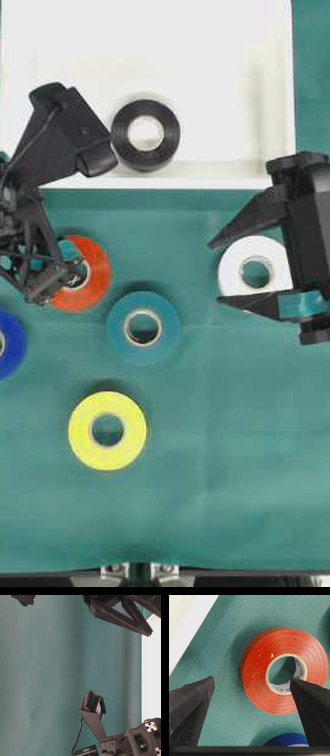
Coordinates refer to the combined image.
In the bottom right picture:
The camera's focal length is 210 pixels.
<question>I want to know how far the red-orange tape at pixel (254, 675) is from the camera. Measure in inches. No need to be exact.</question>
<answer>7 inches.</answer>
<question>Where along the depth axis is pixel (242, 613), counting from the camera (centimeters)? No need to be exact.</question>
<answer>17 centimeters.</answer>
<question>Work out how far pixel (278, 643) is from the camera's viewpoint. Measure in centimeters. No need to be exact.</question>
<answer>17 centimeters.</answer>
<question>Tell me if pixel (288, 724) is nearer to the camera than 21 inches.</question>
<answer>Yes.</answer>
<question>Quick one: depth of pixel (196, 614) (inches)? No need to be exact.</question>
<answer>5 inches.</answer>
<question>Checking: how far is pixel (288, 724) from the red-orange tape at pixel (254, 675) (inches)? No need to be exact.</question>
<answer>3 inches.</answer>
